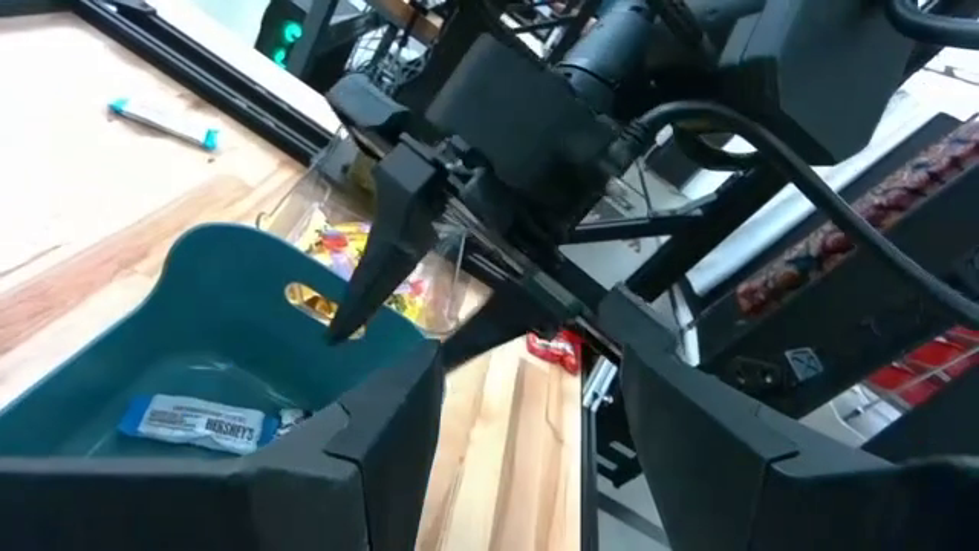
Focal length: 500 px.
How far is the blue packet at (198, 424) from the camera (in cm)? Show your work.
Physical size ≈ 2.9 cm
Opposite edges: (195, 444), (202, 400)
Size in the image = √((202 - 195)² + (444 - 400)²) = 45 px
Depth = focal length · physical size / size in the image = 500 · 2.9 / 45 = 32.2 cm
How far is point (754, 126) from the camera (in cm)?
16.7
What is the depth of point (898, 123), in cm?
295.2
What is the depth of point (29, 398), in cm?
22.9
